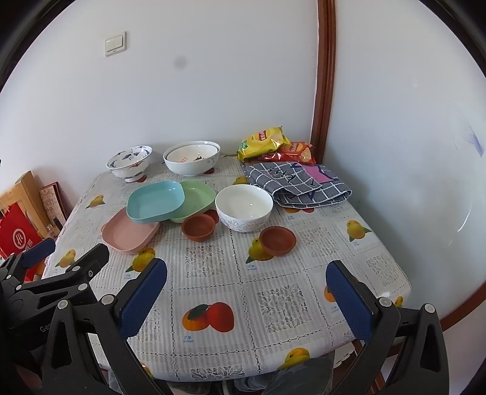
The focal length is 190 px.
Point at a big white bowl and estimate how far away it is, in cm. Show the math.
Position in the image: (243, 207)
Endpoints: (215, 198), (269, 216)
Size in the image = sqrt((269 - 215)**2 + (216 - 198)**2) = 57 px
Real size ~ 12.3 cm
Distance = focal length * real size / size in the image = 190 * 12.3 / 57 = 41.0 cm
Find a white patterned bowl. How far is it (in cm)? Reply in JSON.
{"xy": [125, 161], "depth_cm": 59.9}
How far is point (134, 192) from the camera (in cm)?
41.5
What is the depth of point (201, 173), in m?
0.585
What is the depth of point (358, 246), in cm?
36.9
